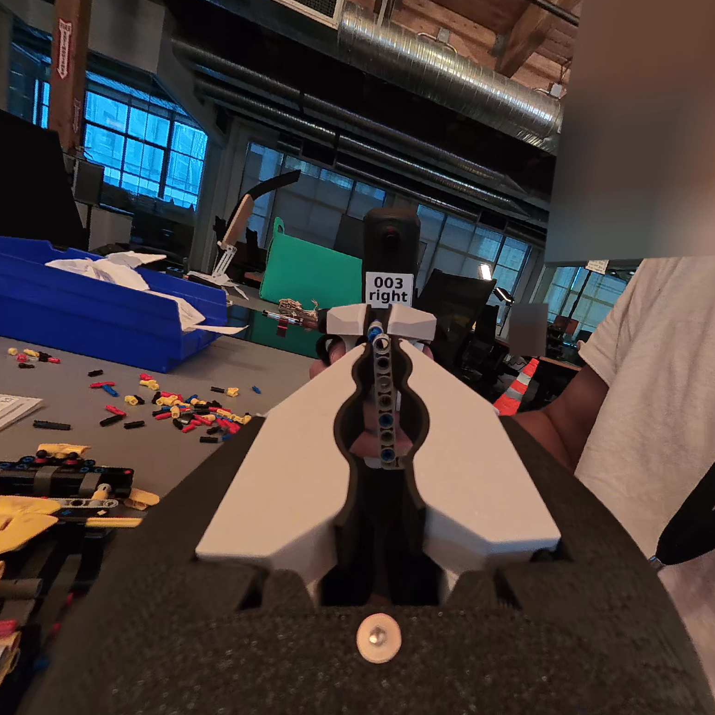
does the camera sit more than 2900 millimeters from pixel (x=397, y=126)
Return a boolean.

True

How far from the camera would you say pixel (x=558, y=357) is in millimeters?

~3491 millimeters

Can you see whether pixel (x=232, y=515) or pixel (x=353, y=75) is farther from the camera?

Pixel (x=353, y=75)

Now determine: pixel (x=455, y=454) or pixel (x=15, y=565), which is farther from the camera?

Pixel (x=15, y=565)

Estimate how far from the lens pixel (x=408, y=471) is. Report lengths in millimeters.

~78 millimeters

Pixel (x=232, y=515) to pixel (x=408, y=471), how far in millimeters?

~36 millimeters

